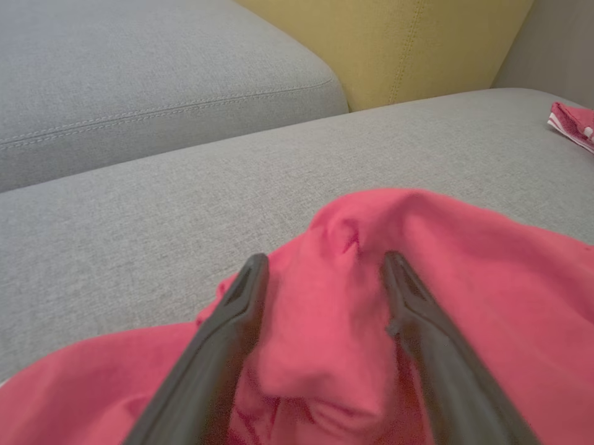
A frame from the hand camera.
Question: Distance between point <46, 83> and point <78, 400> please
In centimeters, please. Leave out the unit.
Answer: 39.0

Question: Distance between point <171, 73> and point <166, 107> please
In centimeters, please. Leave out the unit.
Answer: 5.5

Question: Distance between point <21, 319> and point <523, 25> please
In centimeters, please. Leave out the unit.
Answer: 78.9

Question: Range to point <166, 107>, in centimeters? Leave out the unit.
Answer: 37.8

Question: How far into the scene is point <46, 83>, counting from the camera, in centimeters? Leave out the unit.
Answer: 35.4

Question: Point <523, 25> or point <425, 129>: which one is farther away from the camera?
Answer: point <523, 25>

